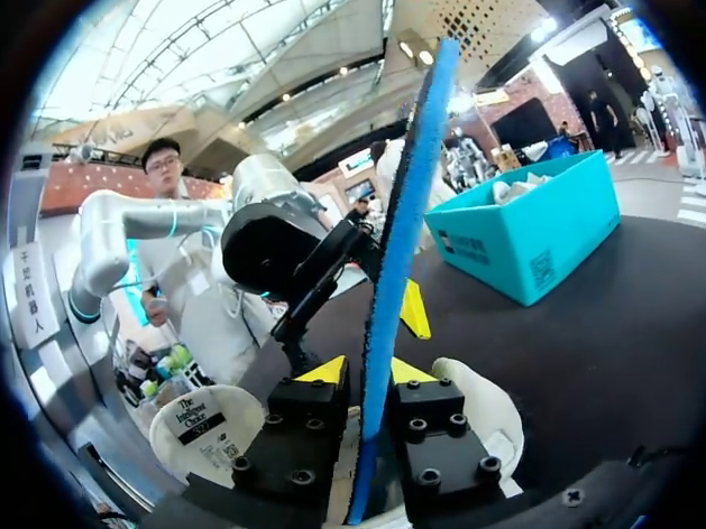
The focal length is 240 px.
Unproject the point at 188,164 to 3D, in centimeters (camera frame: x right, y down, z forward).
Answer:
(-410.0, -248.6, 440.3)

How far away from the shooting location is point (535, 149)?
194.4cm

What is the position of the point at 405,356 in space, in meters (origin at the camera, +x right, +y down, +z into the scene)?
(0.075, 0.133, 0.316)

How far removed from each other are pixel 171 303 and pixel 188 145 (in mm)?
5354

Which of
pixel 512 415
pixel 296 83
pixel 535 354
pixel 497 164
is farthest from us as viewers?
pixel 296 83

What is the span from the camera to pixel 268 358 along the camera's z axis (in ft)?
2.020

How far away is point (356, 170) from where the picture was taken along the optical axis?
7.024 m

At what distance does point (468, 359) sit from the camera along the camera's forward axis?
0.238m

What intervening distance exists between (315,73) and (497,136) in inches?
190.84

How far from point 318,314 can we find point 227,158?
6.279 m

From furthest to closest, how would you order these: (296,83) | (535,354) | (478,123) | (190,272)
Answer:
(478,123) → (296,83) → (190,272) → (535,354)

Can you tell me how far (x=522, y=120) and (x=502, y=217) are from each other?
654.6cm

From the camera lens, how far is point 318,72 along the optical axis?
168.40 inches

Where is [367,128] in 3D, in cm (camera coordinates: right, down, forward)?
(38.9, -416.7, 636.4)

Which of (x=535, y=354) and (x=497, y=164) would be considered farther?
(x=497, y=164)

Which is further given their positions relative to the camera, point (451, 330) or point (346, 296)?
point (346, 296)

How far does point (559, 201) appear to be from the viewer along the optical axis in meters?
0.213

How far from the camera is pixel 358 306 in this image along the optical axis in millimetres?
632

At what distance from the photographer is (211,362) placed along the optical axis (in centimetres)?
72.8

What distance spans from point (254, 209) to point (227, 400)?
138mm

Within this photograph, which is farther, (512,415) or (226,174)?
(226,174)

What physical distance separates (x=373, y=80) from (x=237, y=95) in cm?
365.5

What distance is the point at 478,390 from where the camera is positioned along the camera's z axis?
8.5cm
